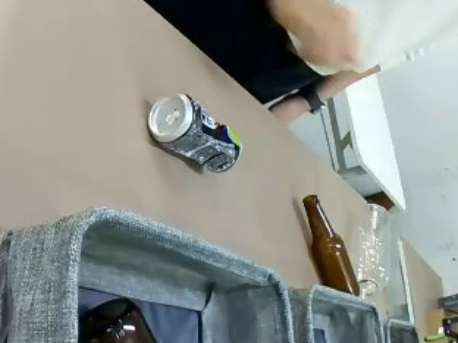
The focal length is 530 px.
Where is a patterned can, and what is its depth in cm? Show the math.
Position in the image: (182, 126)
Endpoints: (178, 155), (208, 114)
Apparent size = √((208 − 178)² + (155 − 114)²) = 51 px
True size ≈ 5.2 cm
Depth = focal length × true size ÷ apparent size = 530 × 5.2 ÷ 51 = 54.0 cm
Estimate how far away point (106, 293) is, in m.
0.41
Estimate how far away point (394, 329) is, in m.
1.04
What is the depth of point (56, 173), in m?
0.40
